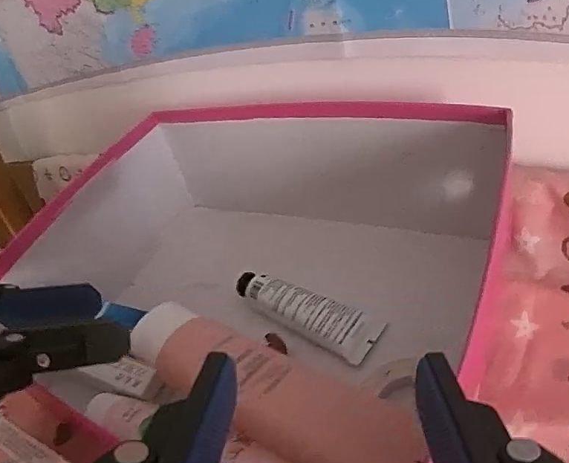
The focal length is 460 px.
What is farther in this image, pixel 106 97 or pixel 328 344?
pixel 106 97

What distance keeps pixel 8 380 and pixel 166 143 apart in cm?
29.6

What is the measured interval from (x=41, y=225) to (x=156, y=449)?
10.68 inches

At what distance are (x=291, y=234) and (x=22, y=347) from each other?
0.826 ft

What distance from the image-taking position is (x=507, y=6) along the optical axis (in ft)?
0.760

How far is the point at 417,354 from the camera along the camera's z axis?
0.816 feet

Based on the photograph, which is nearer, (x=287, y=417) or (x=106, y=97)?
(x=287, y=417)

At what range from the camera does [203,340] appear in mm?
218

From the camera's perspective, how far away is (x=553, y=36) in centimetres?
22.8

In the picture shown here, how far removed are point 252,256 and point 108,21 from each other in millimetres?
269

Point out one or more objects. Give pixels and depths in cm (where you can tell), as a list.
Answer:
- tape roll [397,374]: 23.2 cm
- pink box [494,304]
- pink tube [297,393]: 19.6 cm
- white tube [316,315]: 27.6 cm

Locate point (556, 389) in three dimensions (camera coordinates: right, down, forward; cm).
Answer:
(14.9, 8.7, 21.0)

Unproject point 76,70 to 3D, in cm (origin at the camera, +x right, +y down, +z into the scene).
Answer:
(-23.7, -18.1, 45.5)

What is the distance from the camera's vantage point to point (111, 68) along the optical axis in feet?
1.400

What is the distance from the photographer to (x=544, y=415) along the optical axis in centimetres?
19.8

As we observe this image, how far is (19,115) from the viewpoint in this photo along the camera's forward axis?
0.571 metres

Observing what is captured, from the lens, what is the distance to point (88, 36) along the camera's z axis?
16.29 inches

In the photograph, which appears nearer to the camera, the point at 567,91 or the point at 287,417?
the point at 287,417
